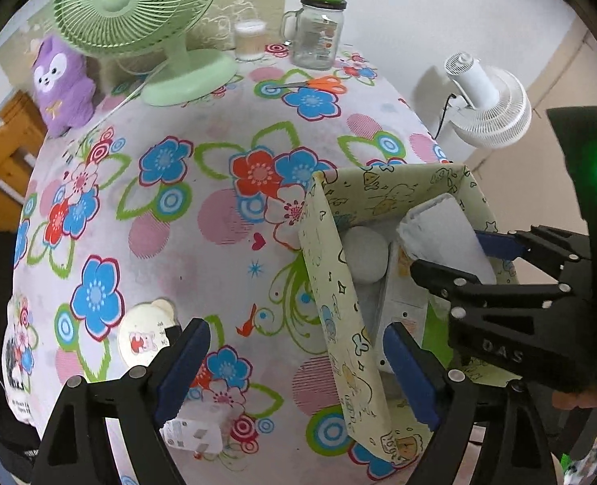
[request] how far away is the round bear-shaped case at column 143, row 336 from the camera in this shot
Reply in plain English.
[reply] Seen from the camera, the round bear-shaped case at column 143, row 336 lies at a depth of 0.19 m.
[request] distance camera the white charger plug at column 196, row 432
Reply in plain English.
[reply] Measured from the camera, the white charger plug at column 196, row 432 is 0.13 m away.
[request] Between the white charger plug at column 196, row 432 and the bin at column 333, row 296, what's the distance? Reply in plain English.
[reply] The vector from the white charger plug at column 196, row 432 to the bin at column 333, row 296 has a length of 0.14 m.
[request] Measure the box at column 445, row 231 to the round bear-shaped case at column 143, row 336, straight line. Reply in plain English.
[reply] The vector from the box at column 445, row 231 to the round bear-shaped case at column 143, row 336 has a length of 0.27 m.
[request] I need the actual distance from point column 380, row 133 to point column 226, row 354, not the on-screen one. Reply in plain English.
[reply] The 3D distance between point column 380, row 133 and point column 226, row 354 comes to 0.33 m.
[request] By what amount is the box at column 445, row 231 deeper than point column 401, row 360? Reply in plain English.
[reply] Along the optical axis, the box at column 445, row 231 lies beyond point column 401, row 360 by 0.06 m.
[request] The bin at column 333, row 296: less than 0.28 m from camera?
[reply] yes
